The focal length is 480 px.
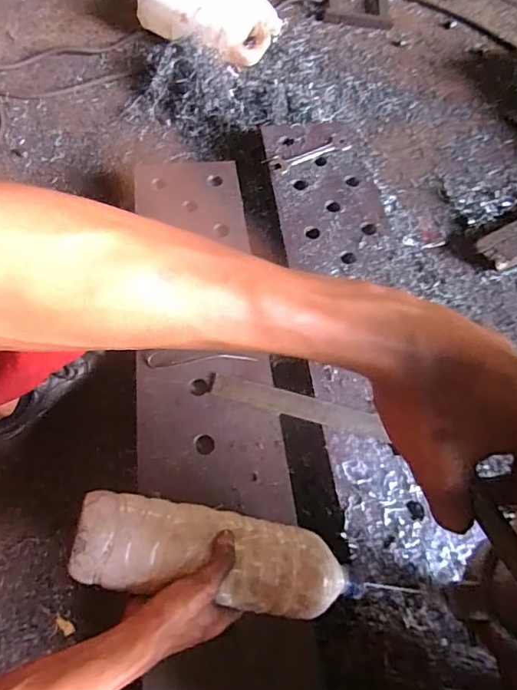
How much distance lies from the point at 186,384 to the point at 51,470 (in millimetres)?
240

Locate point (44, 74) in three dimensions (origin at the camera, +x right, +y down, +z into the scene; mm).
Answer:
(-505, -635, 998)

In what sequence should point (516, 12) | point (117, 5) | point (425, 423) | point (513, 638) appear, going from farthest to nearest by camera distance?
point (516, 12) → point (117, 5) → point (513, 638) → point (425, 423)

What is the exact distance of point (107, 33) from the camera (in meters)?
1.083

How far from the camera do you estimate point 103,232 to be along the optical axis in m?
0.190

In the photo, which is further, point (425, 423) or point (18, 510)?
point (18, 510)

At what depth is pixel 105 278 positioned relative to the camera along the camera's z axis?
0.191 metres

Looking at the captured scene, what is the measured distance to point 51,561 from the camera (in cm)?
65.1

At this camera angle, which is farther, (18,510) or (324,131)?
(324,131)

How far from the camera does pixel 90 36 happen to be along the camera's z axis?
1069mm

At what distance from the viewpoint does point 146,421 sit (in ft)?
2.148

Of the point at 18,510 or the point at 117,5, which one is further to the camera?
the point at 117,5

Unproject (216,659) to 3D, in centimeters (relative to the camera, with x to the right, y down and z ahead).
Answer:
(-5.7, 34.5, 58.1)

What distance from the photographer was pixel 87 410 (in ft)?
2.370

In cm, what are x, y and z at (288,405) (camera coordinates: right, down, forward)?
(3.0, 7.7, 69.3)

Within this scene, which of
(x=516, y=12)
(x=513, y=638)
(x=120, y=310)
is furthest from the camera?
(x=516, y=12)

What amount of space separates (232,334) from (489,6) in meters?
1.510

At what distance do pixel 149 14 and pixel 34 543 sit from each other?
1092 mm

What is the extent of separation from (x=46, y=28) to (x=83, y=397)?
0.988 metres

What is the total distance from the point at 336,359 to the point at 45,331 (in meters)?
0.139

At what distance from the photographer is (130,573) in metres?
0.480

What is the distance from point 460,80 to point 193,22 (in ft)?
2.106

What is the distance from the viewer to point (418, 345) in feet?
0.854
